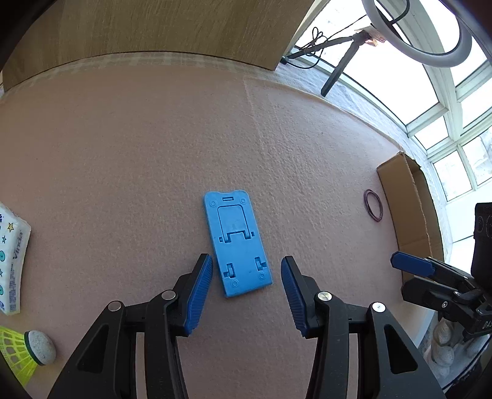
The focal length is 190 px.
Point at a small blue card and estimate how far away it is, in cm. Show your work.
Pixel: (241, 258)
Opposite edges: (223, 192), (250, 290)
Apparent span = sqrt((250 - 223)^2 + (290 - 192)^2) = 102 px
Physical span ≈ 7.4 cm
Depth = focal length * physical span / apparent span = 190 * 7.4 / 102 = 13.8 cm
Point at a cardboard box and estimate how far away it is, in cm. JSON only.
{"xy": [403, 178], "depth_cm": 22.8}
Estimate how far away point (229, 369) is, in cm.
10.0
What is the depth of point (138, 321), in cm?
6.1
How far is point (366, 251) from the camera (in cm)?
19.6
